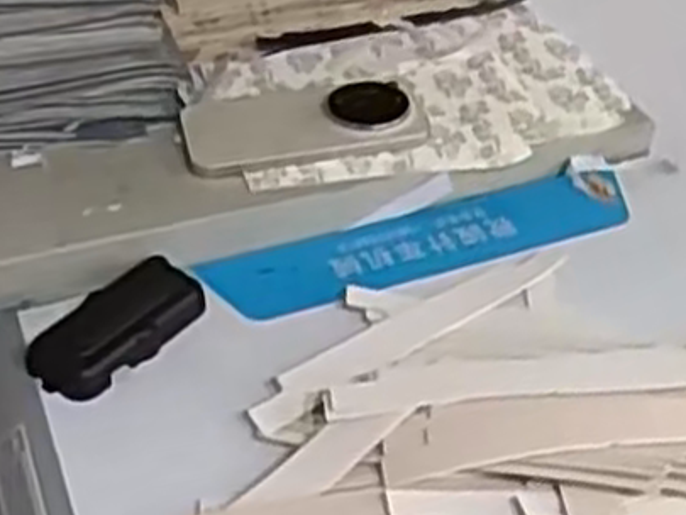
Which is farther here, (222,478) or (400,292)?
(400,292)

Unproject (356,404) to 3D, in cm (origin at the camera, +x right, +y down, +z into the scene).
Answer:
(0.7, 7.7, 66.0)

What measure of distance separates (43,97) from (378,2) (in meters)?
0.29

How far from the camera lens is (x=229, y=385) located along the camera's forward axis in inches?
27.44

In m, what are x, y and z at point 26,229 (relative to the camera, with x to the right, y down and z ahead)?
(-0.190, -0.017, 0.730)

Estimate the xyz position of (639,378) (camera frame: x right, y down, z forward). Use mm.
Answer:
(159, 64, 675)

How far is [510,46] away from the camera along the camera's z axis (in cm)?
90.6

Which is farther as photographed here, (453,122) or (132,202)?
(453,122)

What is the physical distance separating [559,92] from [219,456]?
380 millimetres

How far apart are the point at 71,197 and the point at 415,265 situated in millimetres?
220

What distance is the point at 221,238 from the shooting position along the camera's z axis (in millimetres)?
758

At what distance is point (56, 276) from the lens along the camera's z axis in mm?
726

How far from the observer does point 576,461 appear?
0.62 metres

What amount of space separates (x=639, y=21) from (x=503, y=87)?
0.46m

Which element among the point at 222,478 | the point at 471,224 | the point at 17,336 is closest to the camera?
the point at 222,478

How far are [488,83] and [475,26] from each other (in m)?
0.08

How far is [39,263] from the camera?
0.72m

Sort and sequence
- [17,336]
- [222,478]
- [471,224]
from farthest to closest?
[471,224], [17,336], [222,478]

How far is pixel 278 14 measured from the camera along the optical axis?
90.9 centimetres

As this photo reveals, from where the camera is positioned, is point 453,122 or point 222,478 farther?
point 453,122

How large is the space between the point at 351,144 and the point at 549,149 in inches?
5.43

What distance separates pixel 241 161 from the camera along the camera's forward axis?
788 millimetres

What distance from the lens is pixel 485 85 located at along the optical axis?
0.88m
